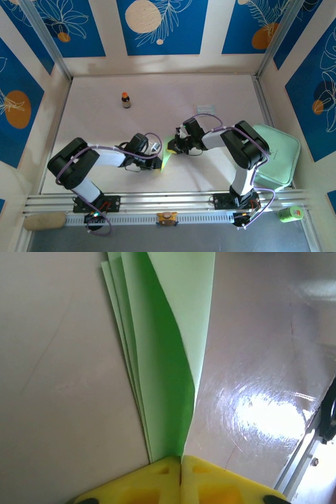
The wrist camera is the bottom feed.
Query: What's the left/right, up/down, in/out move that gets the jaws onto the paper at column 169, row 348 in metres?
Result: left by 0.004 m, up by 0.045 m, forward by 0.005 m
